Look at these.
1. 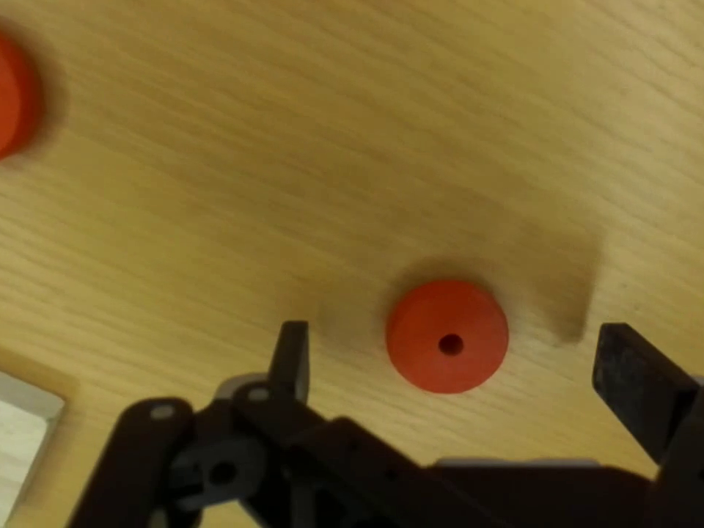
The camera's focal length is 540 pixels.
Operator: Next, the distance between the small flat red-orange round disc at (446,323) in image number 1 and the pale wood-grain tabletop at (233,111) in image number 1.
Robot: 8.5 centimetres
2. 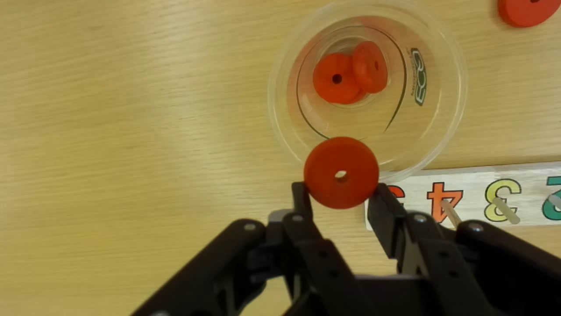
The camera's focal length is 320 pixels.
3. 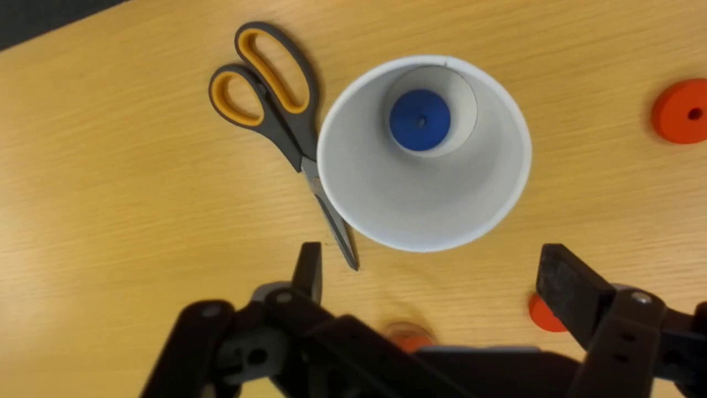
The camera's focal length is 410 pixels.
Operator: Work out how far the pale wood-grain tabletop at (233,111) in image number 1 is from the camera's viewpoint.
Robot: 14.4 centimetres
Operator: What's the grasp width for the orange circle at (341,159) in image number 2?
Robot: 3.7 centimetres
